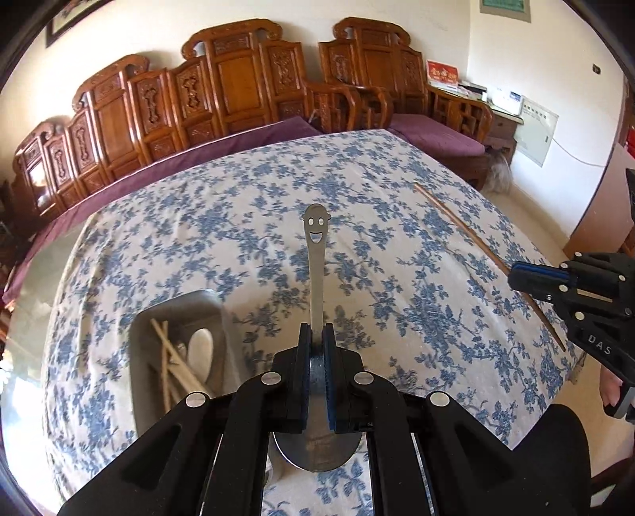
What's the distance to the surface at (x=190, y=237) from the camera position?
37.5 cm

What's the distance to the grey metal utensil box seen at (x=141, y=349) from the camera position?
21.2 cm

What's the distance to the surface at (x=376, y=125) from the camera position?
83.5 cm

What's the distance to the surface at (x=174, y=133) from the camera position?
92.8 cm

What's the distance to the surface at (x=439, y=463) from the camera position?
4.2 cm

